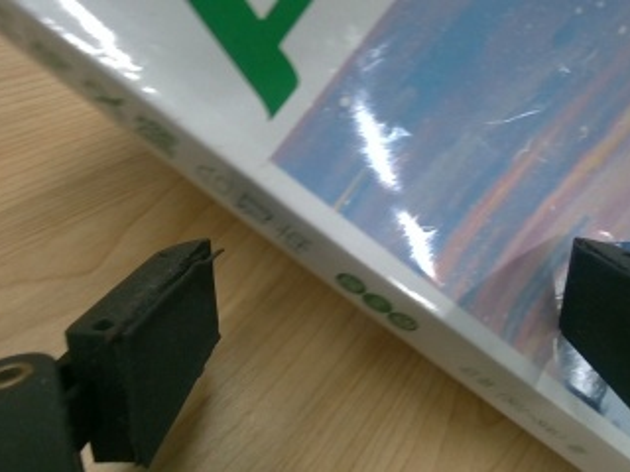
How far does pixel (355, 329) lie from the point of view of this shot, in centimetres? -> about 13.9 cm
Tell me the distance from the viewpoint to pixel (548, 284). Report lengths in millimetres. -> about 95 mm
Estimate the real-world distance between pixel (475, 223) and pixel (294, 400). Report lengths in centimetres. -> about 7.1 cm
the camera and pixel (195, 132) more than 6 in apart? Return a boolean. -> false
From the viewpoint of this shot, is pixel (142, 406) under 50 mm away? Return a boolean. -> false
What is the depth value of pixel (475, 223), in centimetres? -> about 9.3 cm
